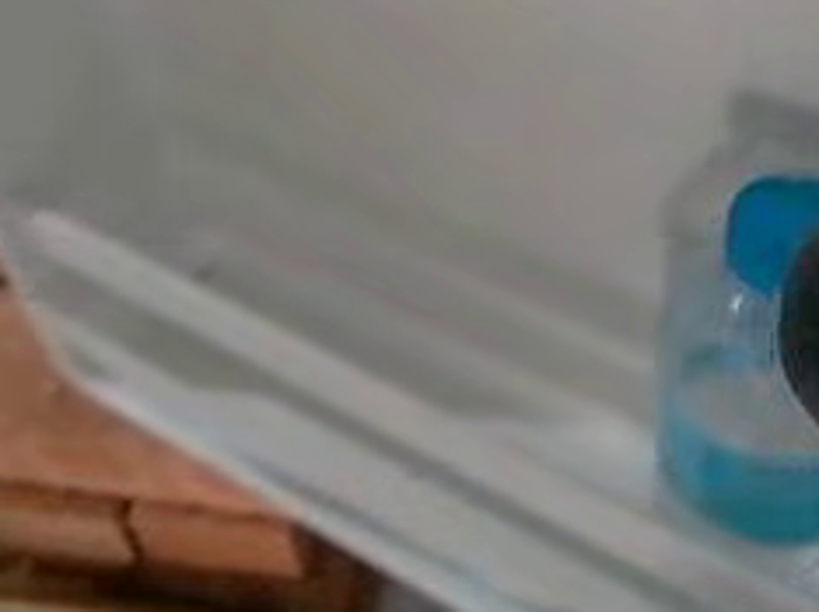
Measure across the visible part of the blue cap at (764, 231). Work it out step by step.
Real size ≈ 3.0 cm
Opposite edges: (735, 273), (804, 176)
Size in pixels = √((804 - 735)² + (273 - 176)²) = 119 px
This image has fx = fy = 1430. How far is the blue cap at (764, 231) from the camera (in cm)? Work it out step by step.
Depth = focal length · real size / size in pixels = 1430 · 3.0 / 119 = 36.1 cm
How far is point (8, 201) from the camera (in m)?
0.550
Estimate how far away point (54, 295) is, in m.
0.569
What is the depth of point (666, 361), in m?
0.421
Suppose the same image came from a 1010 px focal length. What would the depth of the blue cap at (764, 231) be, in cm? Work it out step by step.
Depth = focal length · real size / size in pixels = 1010 · 3.0 / 119 = 25.5 cm
